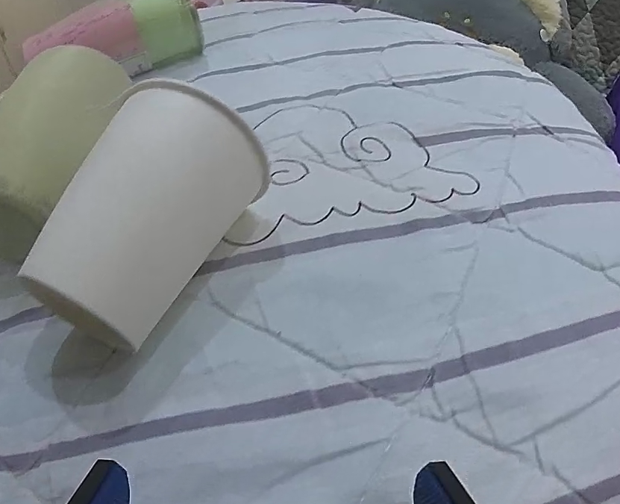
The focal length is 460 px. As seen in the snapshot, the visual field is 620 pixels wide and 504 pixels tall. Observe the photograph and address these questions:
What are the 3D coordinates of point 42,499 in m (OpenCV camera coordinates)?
(-0.093, 0.082, 0.123)

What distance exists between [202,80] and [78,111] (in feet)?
0.415

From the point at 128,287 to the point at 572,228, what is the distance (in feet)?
0.627

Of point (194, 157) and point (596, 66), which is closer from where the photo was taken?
point (194, 157)

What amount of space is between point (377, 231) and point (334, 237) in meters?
0.018

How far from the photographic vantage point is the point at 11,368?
0.162 metres

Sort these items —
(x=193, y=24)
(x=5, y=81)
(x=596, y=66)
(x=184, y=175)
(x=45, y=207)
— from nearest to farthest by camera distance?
1. (x=184, y=175)
2. (x=45, y=207)
3. (x=193, y=24)
4. (x=596, y=66)
5. (x=5, y=81)

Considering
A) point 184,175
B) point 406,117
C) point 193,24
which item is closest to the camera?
point 184,175

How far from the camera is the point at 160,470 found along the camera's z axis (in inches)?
5.11

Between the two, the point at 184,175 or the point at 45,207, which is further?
the point at 45,207

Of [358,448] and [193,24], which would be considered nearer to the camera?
[358,448]

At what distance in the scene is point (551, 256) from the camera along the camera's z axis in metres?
0.182

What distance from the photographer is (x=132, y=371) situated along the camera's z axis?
0.514 feet

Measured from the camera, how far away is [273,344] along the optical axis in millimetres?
161

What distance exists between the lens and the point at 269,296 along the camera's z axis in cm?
17.6

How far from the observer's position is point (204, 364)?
15.7 centimetres

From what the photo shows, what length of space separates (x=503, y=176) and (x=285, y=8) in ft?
0.969

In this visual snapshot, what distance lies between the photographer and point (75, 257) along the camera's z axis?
0.131 metres

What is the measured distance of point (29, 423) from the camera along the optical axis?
0.473ft

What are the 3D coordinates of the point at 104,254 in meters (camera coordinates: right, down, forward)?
(-0.063, -0.001, 0.134)

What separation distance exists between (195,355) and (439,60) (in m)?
0.271

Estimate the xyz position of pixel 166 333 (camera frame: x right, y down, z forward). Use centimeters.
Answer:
(-5.5, 3.0, 16.7)

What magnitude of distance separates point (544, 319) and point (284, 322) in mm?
101
